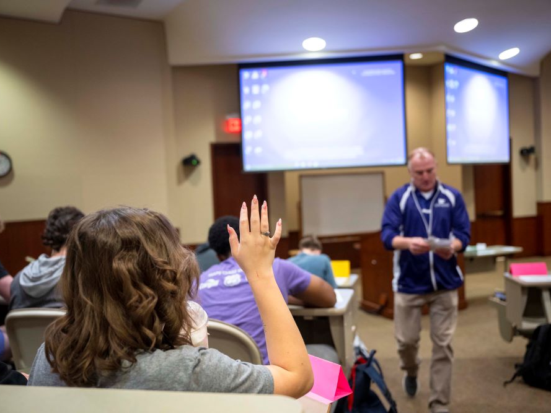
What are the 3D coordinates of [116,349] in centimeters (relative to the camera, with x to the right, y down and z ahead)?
(-28, 25, 87)

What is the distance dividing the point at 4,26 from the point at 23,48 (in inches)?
10.2

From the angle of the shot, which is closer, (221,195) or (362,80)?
(362,80)

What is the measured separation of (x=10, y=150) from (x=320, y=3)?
3.54 m

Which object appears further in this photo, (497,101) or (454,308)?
(497,101)

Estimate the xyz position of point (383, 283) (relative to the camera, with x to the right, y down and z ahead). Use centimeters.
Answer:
(111, 80, 502)

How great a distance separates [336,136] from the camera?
5196 millimetres

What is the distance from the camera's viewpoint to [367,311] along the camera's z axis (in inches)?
208

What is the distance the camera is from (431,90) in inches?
303

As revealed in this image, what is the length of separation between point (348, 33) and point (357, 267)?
154 inches

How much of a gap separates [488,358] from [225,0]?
396cm

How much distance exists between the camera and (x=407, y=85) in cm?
762

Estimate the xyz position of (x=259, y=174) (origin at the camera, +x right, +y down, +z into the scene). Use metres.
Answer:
(-0.22, -0.44, 6.62)

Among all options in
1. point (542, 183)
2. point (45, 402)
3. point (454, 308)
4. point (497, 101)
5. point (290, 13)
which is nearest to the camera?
point (45, 402)

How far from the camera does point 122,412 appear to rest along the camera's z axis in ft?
1.72

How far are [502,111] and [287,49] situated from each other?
2.96 metres

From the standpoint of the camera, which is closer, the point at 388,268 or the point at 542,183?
the point at 388,268

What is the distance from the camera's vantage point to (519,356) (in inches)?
147

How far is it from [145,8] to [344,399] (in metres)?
4.86

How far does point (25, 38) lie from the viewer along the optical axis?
523cm

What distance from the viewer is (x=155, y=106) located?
19.5ft

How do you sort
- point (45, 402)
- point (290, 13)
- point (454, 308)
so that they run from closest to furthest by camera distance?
point (45, 402) → point (454, 308) → point (290, 13)

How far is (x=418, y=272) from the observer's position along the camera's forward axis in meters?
2.86
